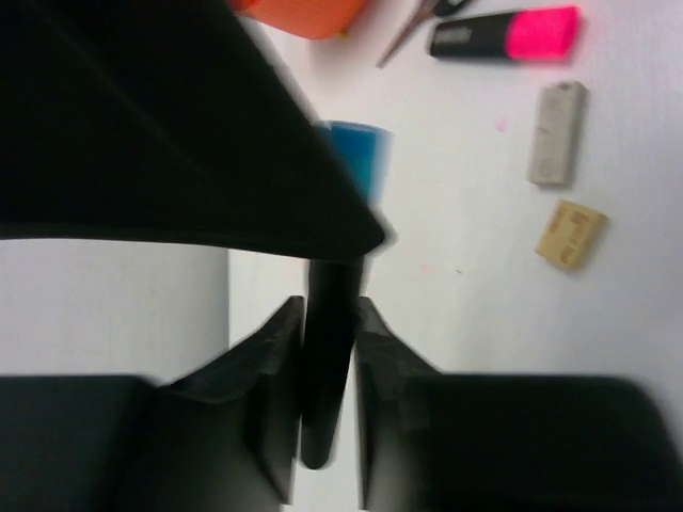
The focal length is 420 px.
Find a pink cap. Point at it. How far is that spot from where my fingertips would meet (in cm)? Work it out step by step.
Where the fingertips would meet: pixel (328, 307), depth ≈ 14.9 cm
Pink cap: pixel (539, 32), depth ≈ 22.8 cm
Ahead = object depth − fingertip depth = 22.8 − 14.9 = 7.9 cm
Right of the fingertips ≈ 11.4 cm
Down from the fingertips ≈ -14.3 cm
Total distance = √(ahead² + right² + down²) = √(7.9² + 11.4² + (-14.3)²) = 19.9 cm
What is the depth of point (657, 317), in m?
0.193
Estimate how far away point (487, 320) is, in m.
0.265
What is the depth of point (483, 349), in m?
0.266
